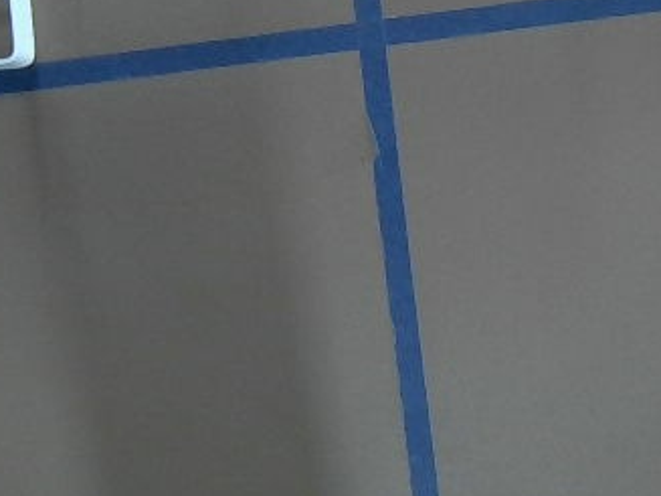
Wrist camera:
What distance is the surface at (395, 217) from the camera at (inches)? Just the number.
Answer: 13.4
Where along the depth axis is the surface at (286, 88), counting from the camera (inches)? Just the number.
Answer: 13.5
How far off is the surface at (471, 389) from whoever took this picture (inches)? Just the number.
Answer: 13.6
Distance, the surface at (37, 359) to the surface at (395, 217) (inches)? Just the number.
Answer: 5.7
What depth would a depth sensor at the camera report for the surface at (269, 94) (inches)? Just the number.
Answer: 13.5
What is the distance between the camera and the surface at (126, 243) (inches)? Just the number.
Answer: 14.0
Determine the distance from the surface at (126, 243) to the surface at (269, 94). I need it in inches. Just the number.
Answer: 3.0
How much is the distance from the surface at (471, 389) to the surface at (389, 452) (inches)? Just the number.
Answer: 1.5
